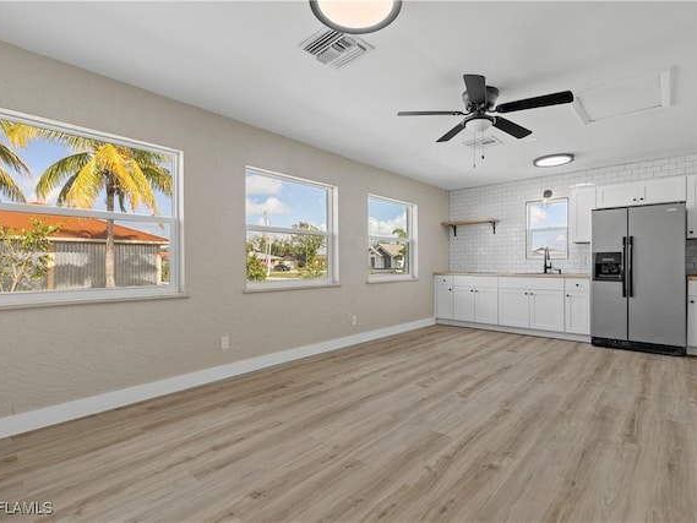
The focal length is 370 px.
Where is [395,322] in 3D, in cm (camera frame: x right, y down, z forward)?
(72, 94, 573)

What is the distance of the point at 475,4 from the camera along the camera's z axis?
2052 mm

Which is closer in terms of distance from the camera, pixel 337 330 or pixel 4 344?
pixel 4 344

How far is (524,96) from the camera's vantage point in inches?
122

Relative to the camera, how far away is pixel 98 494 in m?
1.85

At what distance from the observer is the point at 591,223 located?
16.8 ft

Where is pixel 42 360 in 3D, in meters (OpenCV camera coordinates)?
(-2.08, 0.68, 2.61)

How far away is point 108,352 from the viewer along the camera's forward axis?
9.49 ft

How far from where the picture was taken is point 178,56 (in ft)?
8.64

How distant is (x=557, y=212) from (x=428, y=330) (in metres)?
2.80

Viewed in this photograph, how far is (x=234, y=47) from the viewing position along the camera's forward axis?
251cm

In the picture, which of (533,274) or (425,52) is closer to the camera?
(425,52)

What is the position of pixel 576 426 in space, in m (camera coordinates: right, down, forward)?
(1.54, 1.11, 2.47)

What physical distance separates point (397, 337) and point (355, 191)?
2.19 meters

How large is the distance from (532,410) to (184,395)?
2774 mm

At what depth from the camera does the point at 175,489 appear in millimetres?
1871

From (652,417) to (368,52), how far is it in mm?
3239

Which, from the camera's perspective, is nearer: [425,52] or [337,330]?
[425,52]

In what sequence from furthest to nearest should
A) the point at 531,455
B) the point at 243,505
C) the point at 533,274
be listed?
the point at 533,274
the point at 531,455
the point at 243,505

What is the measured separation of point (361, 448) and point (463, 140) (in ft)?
11.2

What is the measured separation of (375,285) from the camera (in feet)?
17.8

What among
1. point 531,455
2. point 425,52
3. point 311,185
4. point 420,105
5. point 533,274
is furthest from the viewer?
point 533,274

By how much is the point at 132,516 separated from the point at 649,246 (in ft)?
18.3
